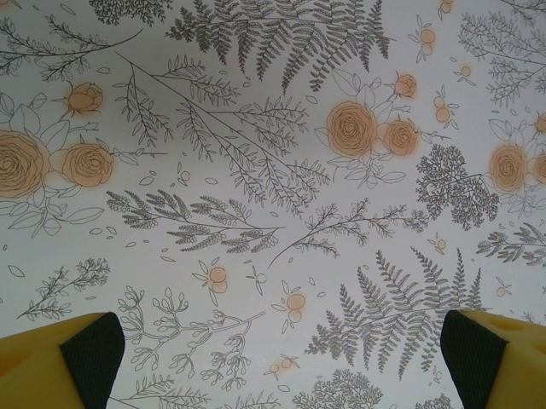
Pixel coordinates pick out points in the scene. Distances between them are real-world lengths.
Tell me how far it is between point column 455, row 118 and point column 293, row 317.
7.8 in
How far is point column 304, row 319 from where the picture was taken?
9.2 in
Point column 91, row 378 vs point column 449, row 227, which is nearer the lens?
point column 91, row 378
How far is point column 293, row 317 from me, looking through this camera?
9.1 in
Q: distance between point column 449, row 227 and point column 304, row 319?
5.4 in
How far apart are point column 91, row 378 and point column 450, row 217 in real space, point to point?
10.3 in
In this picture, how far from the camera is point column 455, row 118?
10.3 in
